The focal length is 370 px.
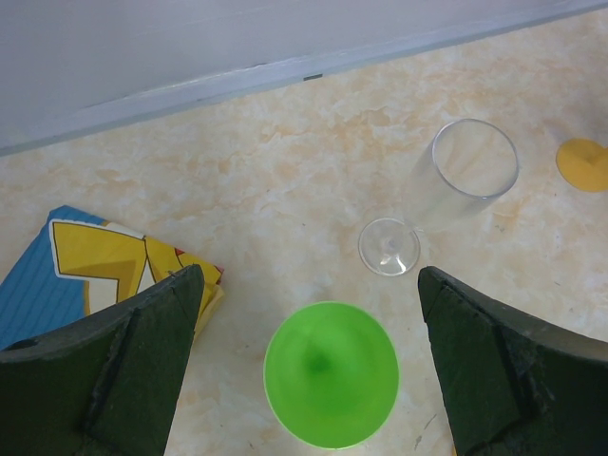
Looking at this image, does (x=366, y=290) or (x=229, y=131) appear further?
(x=229, y=131)

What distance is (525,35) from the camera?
524mm

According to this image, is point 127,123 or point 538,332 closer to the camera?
point 538,332

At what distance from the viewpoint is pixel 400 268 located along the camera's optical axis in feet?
1.349

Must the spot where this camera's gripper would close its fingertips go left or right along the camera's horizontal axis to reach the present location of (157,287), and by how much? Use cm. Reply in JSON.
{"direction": "left", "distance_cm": 5.1}

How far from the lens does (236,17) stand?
407 millimetres

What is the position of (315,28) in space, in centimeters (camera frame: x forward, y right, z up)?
(45.2, 0.9, 24.6)

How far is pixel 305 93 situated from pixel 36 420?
0.465 metres

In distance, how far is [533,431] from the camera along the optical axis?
0.074 m

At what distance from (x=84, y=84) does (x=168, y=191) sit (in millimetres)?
155

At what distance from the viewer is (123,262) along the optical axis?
38.3cm

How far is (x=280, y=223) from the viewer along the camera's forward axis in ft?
1.384

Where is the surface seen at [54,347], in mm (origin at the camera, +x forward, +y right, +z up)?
(73, -51, -24)

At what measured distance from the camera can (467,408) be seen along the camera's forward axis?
10.4 cm

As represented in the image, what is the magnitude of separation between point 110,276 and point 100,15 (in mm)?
257

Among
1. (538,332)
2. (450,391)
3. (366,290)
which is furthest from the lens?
(366,290)

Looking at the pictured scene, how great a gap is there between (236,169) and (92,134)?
183 mm

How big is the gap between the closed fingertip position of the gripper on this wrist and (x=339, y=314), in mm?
97

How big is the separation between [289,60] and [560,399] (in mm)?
496

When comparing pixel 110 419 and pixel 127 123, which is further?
pixel 127 123

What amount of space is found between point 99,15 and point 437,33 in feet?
1.377

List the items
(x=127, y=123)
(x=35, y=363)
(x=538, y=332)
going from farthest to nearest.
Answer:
(x=127, y=123), (x=538, y=332), (x=35, y=363)

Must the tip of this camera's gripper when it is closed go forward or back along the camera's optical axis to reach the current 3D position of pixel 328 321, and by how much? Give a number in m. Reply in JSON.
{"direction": "forward", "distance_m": 0.091}

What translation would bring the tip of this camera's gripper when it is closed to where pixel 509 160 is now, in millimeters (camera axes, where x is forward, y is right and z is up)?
(73, 120, 60)

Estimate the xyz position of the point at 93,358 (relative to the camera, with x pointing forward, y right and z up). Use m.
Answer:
(0.077, -0.045, -0.027)

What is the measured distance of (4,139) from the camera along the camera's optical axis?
44.2cm

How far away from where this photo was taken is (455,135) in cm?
23.0
